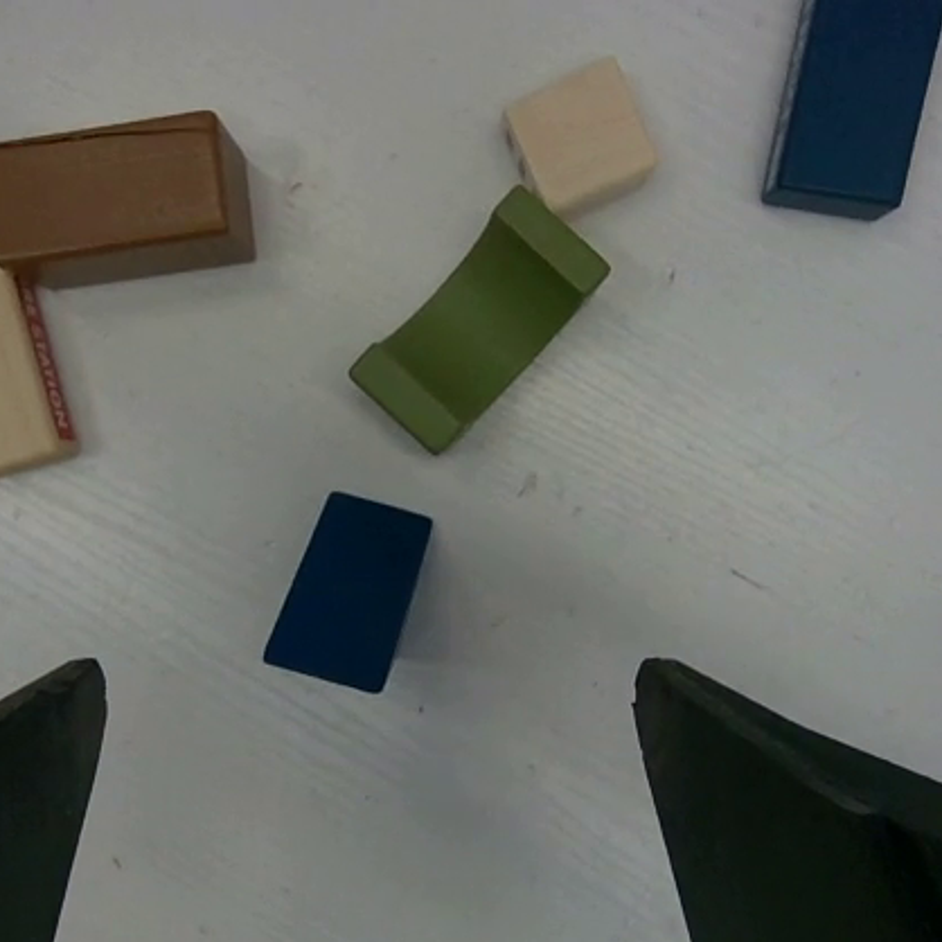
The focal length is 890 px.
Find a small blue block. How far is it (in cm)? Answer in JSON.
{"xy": [348, 602], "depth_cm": 21.8}
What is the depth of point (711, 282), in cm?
22.8
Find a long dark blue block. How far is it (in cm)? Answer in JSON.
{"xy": [857, 80], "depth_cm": 20.7}
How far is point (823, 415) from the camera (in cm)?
22.7
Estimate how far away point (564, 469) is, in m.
0.23
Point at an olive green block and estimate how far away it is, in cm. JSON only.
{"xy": [438, 372], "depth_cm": 21.6}
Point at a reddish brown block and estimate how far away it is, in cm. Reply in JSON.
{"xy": [147, 197], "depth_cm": 21.6}
